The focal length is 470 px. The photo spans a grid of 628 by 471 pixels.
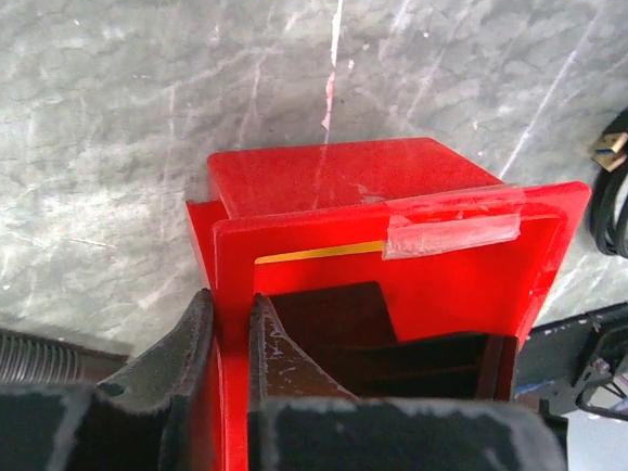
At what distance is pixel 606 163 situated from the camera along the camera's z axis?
29.3 cm

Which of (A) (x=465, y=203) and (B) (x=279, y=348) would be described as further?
(A) (x=465, y=203)

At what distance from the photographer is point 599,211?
12.27 inches

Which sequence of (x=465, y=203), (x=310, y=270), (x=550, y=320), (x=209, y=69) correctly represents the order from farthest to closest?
1. (x=550, y=320)
2. (x=310, y=270)
3. (x=209, y=69)
4. (x=465, y=203)

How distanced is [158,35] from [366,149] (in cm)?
9.3

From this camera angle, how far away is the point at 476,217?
0.474 ft

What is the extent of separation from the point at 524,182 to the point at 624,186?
70mm

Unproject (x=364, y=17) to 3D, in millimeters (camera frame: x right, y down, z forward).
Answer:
(20, -86, 191)

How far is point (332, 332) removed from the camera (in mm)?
228

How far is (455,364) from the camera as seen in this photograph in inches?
7.50

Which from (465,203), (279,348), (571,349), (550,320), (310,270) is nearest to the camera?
(279,348)

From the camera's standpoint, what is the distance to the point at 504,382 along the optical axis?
0.17 m

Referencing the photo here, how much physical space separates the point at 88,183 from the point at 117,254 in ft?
0.11

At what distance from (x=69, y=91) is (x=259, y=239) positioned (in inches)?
3.62

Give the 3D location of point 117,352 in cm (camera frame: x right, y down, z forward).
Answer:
(-9.4, 5.6, 21.4)

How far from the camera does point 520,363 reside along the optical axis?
0.39 metres

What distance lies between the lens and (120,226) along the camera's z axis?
0.18 m

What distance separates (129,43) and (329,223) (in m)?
0.10

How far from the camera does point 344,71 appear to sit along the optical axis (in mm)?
198

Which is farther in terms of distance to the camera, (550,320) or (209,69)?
(550,320)

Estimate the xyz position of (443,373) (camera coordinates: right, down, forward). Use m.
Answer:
(0.046, 0.050, 0.175)

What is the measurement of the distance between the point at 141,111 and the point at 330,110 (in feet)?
0.26
